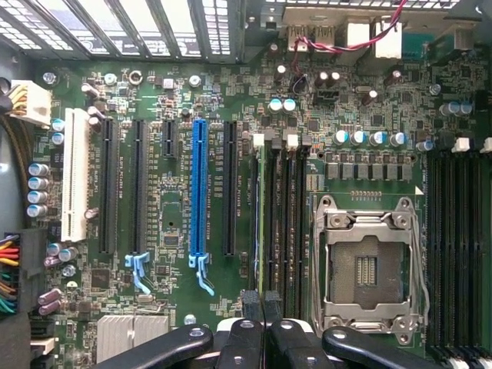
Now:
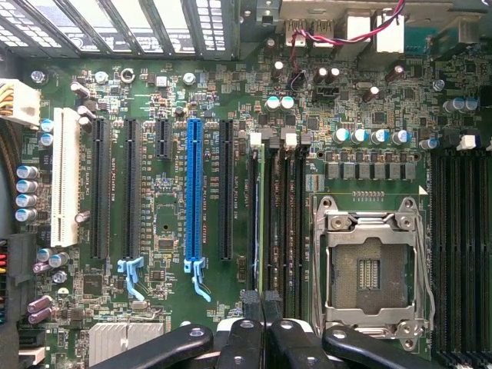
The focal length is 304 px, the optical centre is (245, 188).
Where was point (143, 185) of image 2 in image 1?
[149, 183]
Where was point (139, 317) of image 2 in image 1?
[145, 310]
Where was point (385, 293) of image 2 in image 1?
[382, 289]
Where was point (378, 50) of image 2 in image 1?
[377, 55]
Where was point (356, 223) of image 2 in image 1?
[354, 221]
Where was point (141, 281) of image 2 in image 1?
[147, 276]
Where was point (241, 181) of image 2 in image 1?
[244, 180]
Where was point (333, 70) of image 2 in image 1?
[333, 74]
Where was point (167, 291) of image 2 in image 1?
[172, 286]
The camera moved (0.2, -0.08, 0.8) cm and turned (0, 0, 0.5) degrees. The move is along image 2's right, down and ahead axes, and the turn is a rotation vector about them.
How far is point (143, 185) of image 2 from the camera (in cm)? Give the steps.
Same point in image 1: (149, 183)
Lens distortion: small
Corrected for the turn = (149, 183) rotated by (0, 0, -0.5) degrees = (149, 184)
Parallax in x = 149 − 143 = 6 px, too small to triangulate
Depth ≈ 20.2 cm
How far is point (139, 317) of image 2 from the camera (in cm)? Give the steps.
Same point in image 1: (145, 310)
Lens distortion: small
Corrected for the turn = (145, 310) rotated by (0, 0, -0.5) degrees = (146, 311)
Parallax in x = 146 − 139 = 7 px, too small to triangulate
Depth ≈ 20.0 cm
